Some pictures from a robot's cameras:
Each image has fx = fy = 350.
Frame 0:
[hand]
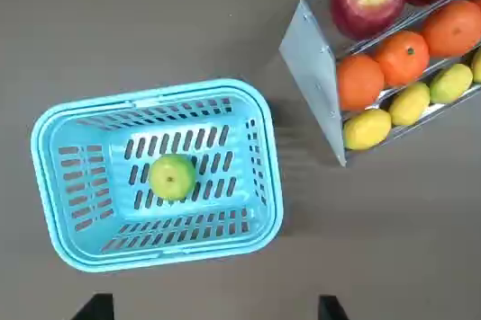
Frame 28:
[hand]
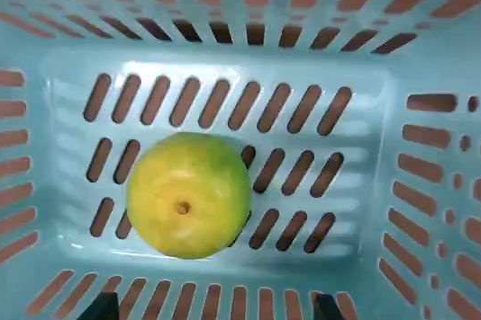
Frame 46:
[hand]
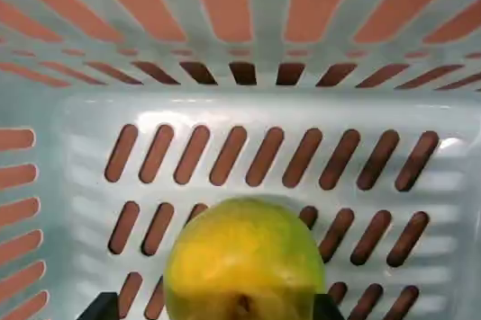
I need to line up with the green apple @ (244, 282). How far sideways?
1.2 cm to the right
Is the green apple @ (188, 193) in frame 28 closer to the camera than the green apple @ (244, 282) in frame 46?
nope
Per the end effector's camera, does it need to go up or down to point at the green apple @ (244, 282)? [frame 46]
up
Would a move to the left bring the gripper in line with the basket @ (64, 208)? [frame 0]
yep
